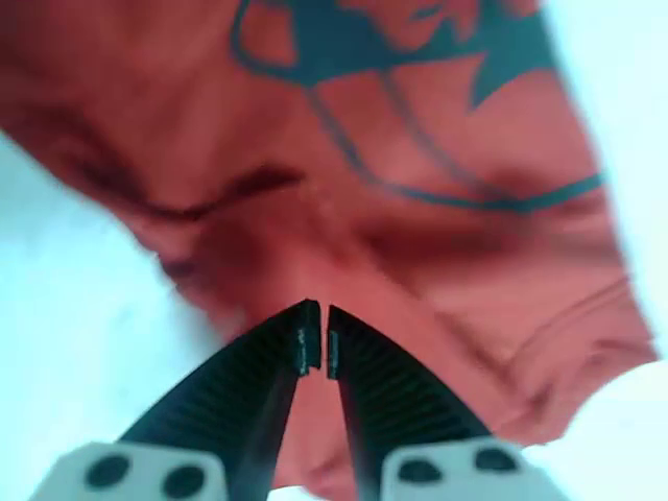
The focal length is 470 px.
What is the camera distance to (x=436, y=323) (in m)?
0.165

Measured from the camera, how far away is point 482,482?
71 millimetres

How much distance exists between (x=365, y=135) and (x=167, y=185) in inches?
2.41

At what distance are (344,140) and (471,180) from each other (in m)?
0.042

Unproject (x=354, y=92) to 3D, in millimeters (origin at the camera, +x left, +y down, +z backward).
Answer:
(-3, -47, -138)

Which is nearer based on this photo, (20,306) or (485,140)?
(485,140)

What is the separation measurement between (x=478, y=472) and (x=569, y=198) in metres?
0.107

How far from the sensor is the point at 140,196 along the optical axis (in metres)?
0.141

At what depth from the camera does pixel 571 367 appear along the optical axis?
0.172 metres

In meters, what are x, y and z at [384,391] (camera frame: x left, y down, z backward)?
(-0.008, 0.029, -0.097)

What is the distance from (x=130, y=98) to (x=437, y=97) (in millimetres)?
89

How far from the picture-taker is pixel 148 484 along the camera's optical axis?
0.225 feet

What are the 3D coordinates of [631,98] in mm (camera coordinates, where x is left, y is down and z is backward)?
(-86, -46, -141)

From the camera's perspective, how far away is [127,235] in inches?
6.18

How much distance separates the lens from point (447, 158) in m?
0.147

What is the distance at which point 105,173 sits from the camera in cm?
13.8

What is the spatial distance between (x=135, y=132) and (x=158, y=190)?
0.018 meters

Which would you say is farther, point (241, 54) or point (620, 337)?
point (620, 337)

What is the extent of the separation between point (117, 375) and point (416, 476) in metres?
0.144

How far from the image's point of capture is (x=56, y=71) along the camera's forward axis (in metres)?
0.133

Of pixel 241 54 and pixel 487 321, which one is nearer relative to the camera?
pixel 241 54
